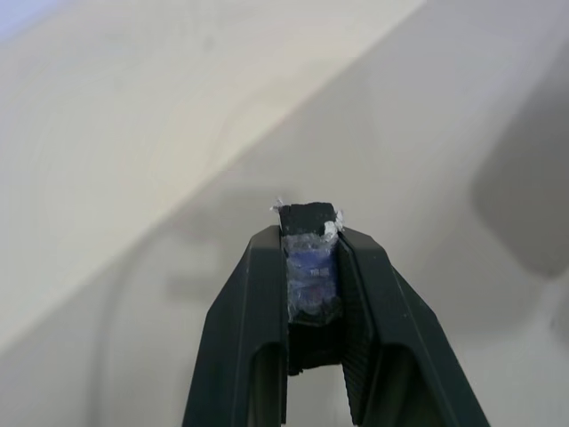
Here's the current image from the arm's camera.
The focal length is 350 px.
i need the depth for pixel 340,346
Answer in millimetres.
77 mm

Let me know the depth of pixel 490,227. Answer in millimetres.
186 mm

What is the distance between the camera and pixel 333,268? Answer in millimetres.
81 mm

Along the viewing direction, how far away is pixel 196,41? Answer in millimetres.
362 mm

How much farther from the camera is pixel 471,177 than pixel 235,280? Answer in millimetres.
136 mm

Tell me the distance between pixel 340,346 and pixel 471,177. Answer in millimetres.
171 mm

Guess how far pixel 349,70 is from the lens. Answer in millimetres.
288 mm

